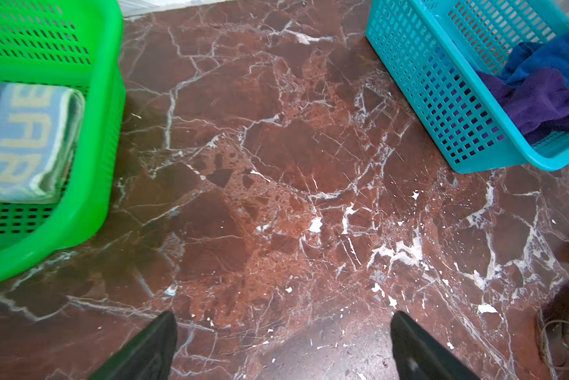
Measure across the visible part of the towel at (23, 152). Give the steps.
Physical size ≈ 12.0 cm
Opposite edges: (21, 202), (26, 84)
Apparent size = √((26 - 21)² + (202 - 84)²) = 118 px
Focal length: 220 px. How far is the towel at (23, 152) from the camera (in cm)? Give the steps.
Distance = focal length · physical size / apparent size = 220 · 12.0 / 118 = 22.4 cm
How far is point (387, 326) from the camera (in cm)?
25.8
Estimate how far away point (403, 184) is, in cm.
32.2
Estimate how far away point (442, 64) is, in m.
0.285
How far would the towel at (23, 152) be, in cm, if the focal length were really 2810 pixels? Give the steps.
Distance = focal length · physical size / apparent size = 2810 · 12.0 / 118 = 285.8 cm
